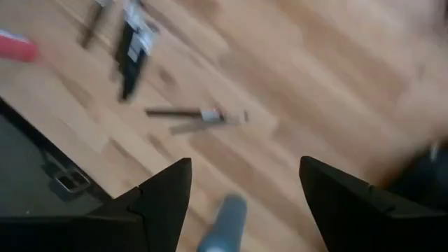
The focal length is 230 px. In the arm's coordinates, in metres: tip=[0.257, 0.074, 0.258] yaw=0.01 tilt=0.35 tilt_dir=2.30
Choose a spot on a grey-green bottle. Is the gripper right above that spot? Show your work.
Grey-green bottle: pixel (225, 224)
Spot straight below the gripper: (274, 123)
Gap right in the picture ≈ -0.055 m
Gap up in the picture ≈ -0.124 m
Picture right, in the arm's axes = (cos(yaw), sin(yaw)) = (cos(0.01), sin(0.01)) = (1.000, 0.010)
Picture up, in the arm's axes = (-sin(yaw), cos(yaw)) = (-0.010, 1.000)
Move = gap right × picture right + gap up × picture up = -0.055 × (1.000, 0.010) + (-0.124) × (-0.010, 1.000) = (-0.054, -0.125) m
Target = tip + move = (0.257, 0.074) + (-0.054, -0.125) = (0.203, -0.051) m
Distance to move = √((-0.054)² + (-0.125)²) = 0.136 m
Lined up (within 0.02 m)? 0.136 ≥ 0.02, so no
